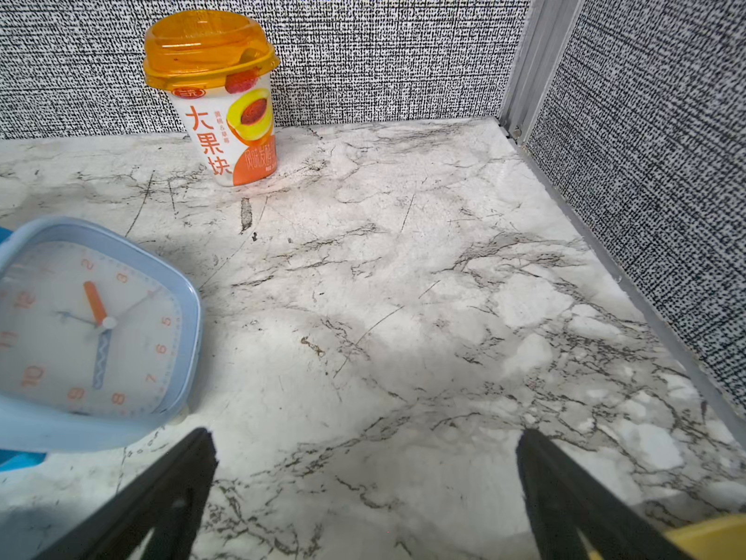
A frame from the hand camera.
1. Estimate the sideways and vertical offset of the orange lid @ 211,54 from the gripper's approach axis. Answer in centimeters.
The alignment correction needed for the orange lid @ 211,54 in the gripper's own frame is 11.5 cm left and 11.9 cm up.
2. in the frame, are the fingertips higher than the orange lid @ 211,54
No.
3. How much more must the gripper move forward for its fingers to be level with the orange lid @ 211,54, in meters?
The approach depth from the fingertips to the orange lid @ 211,54 is about 0.202 m.
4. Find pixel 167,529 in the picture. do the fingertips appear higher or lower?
In the picture, the fingertips appear higher than pixel 167,529.
